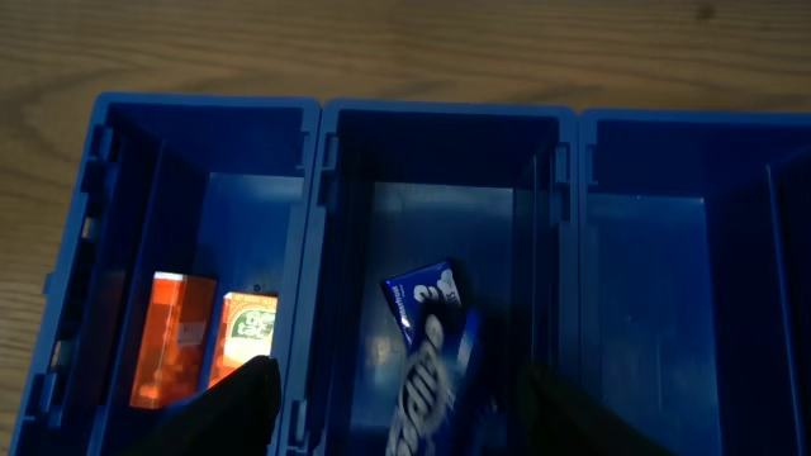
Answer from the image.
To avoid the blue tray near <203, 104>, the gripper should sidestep right.
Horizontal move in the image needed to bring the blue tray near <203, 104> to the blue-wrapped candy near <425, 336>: right.
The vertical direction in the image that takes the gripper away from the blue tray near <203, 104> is down.
